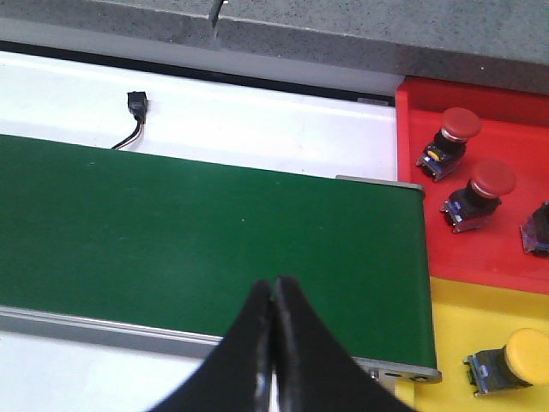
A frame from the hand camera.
- Would the hand remain short of the yellow button at (527, 349) following a 7 centimeters forward move along its axis?
- Yes.
- I'm trying to aim at the yellow tray at (475, 317) — tell me the sideways and up/down shift. In centimeters, please. Round it.
- Right: 18 centimeters / down: 16 centimeters.
- Left or right of the gripper: the red tray at (486, 255)?
- Right.
- how much sideways and how much vertical for the gripper to target the yellow button at (527, 349)
In centimeters, please. Round it.
- Right: 17 centimeters / down: 13 centimeters.
